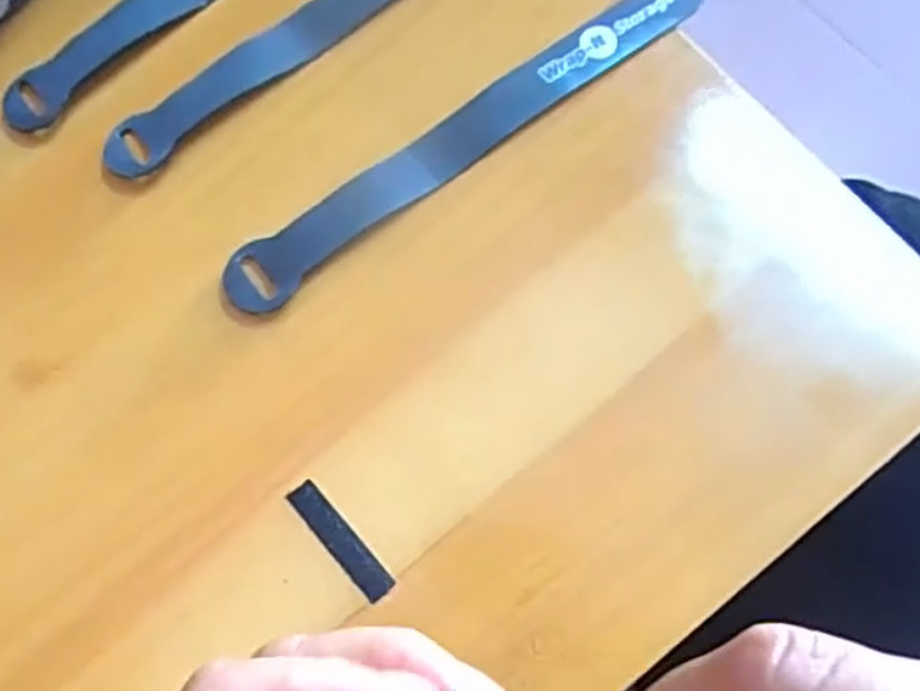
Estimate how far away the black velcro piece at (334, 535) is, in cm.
27.9
